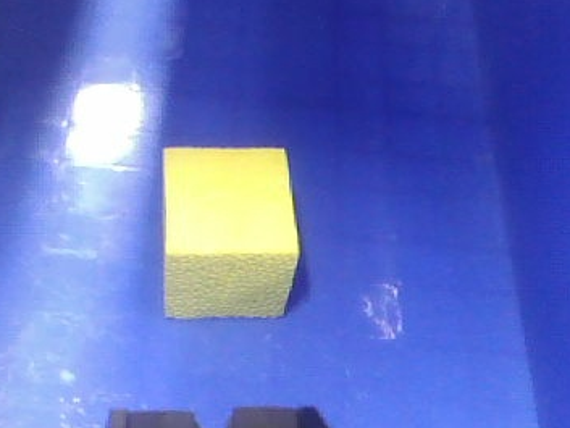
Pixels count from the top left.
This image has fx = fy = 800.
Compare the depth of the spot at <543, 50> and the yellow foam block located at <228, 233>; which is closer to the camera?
That would be the yellow foam block located at <228, 233>.

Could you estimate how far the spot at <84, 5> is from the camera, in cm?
It's 51.6 cm away.

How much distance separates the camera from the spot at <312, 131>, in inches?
About 18.4 in from the camera.

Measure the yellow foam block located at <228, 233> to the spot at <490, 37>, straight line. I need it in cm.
Estimated: 25.4 cm.

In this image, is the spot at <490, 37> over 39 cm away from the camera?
Yes

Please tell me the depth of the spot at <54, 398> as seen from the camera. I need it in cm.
About 34.3 cm.

